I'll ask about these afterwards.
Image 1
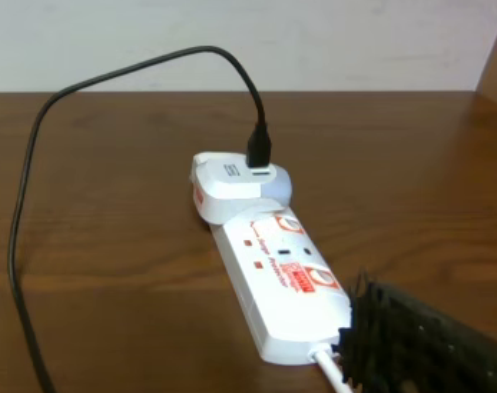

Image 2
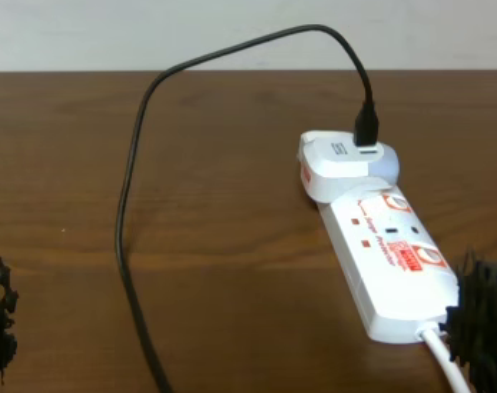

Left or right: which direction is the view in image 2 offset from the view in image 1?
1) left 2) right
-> 1)
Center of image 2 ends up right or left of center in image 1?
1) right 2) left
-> 2)
